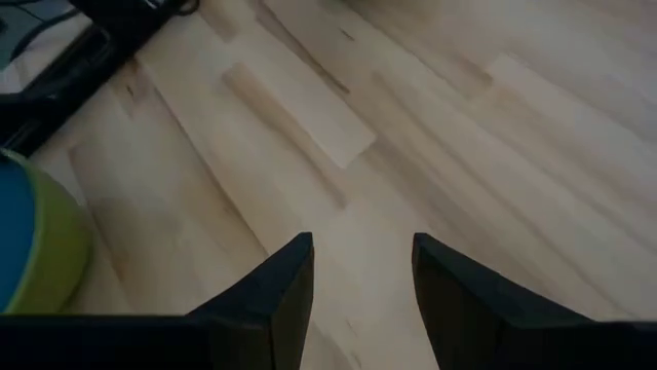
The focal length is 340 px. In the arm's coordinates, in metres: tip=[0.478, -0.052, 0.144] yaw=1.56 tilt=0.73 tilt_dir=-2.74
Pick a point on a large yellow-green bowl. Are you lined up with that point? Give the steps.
Large yellow-green bowl: at (53, 260)
Spot straight below the gripper: (415, 269)
Offset right in the image ≈ -0.297 m
Offset up in the image ≈ 0.010 m
Image right, in the arm's axes = (cos(yaw), sin(yaw)) = (cos(1.56), sin(1.56)) = (0.011, 1.000)
Image up, in the arm's axes = (-sin(yaw), cos(yaw)) = (-1.000, 0.011)
Move = offset right * image right + offset up * image up = -0.297 * (0.011, 1.000) + 0.010 * (-1.000, 0.011) = (-0.013, -0.297) m
New position = tip + move = (0.478, -0.052) + (-0.013, -0.297) = (0.465, -0.349) m
Distance to move = sqrt((-0.013)^2 + (-0.297)^2) = 0.297 m
Lined up (within 0.02 m)? 0.297 >= 0.02, so no
